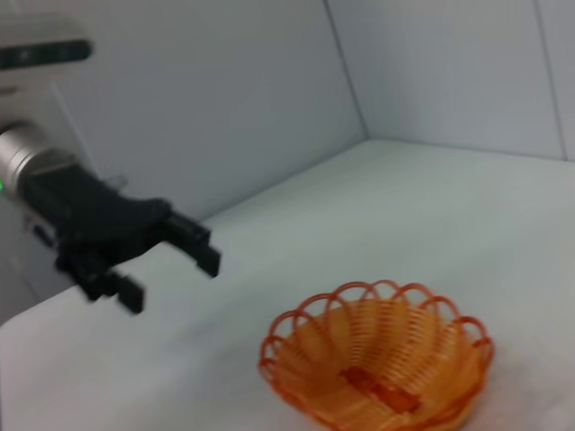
The spot at [437, 386]: more than 50 cm from the lens or not? Reply YES or NO.
=> NO.
The spot at [470, 158]: more than 100 cm from the lens or not? Reply YES or NO.
=> NO.
The spot at [364, 400]: more than 20 cm from the lens or not? Reply YES or NO.
=> YES.
The spot at [255, 95]: more than 200 cm from the lens or not? Reply YES or NO.
=> NO.
The spot at [128, 93]: more than 38 cm from the lens or not? Reply YES or NO.
=> YES.
